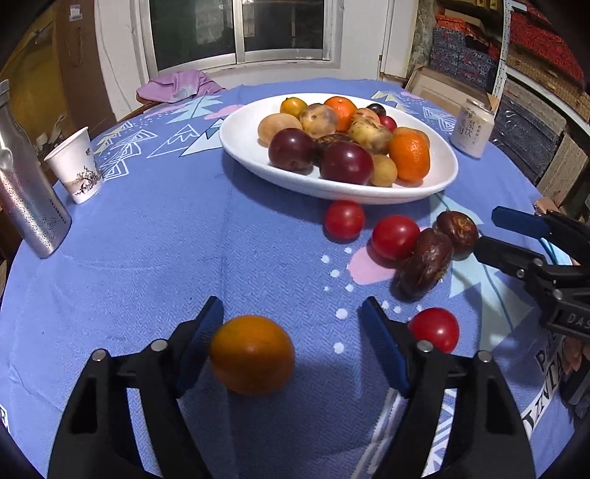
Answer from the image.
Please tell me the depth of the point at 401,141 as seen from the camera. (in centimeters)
~16.5 cm
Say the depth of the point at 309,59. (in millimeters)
~1076 mm
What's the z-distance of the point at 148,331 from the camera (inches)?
~4.4 in
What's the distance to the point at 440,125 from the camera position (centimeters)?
~34.3 cm
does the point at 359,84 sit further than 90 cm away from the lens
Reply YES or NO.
NO
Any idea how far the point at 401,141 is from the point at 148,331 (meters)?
~0.238 m
